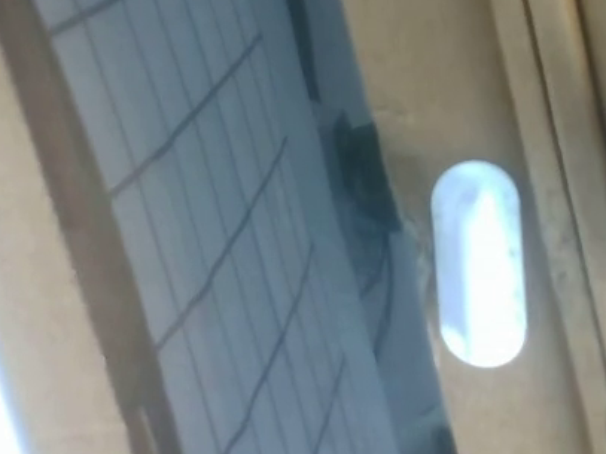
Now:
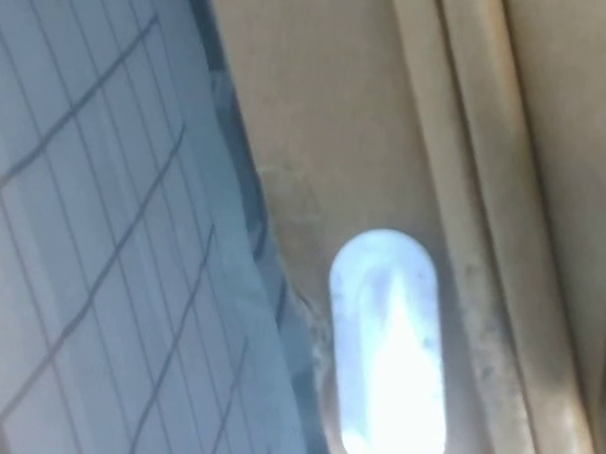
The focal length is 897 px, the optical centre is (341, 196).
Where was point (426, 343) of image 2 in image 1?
[511, 252]
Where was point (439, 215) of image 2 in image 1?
[522, 148]
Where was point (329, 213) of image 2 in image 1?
[431, 149]
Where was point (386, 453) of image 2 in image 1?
[478, 341]
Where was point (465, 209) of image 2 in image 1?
[543, 142]
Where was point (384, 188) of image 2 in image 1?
[477, 127]
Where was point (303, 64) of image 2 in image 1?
[409, 27]
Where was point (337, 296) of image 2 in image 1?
[437, 216]
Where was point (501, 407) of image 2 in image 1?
[572, 304]
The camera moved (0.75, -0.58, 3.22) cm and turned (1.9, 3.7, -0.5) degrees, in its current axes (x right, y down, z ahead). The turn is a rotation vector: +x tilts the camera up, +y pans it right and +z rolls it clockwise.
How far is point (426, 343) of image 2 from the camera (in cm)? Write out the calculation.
Match in image 1: (511, 252)
Lens distortion: small
With the camera's turn undone = (511, 252) rotated by (-1.9, -3.7, 0.5) degrees = (451, 282)
Parallax in y = 282 - 343 = -61 px
Pixels from centre = 282 - 196 = 86 px
Depth = (focal length * move down - pixels from centre * move ahead) / parallax = (897 * (-0.58) - 86 * 3.22) / (-61) = (-520.26 - 276.92) / (-61) = -797.18 / (-61) = 13.1 cm
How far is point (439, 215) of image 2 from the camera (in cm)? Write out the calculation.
Match in image 1: (522, 148)
Lens distortion: small
With the camera's turn undone = (522, 148) rotated by (-1.9, -3.7, 0.5) degrees = (463, 179)
Parallax in y = 179 - 215 = -36 px
Pixels from centre = 179 - 196 = -17 px
Depth = (focal length * move down - pixels from centre * move ahead) / parallax = (897 * (-0.58) - (-17) * 3.22) / (-36) = (-520.26 - (-54.74)) / (-36) = -465.52 / (-36) = 12.9 cm
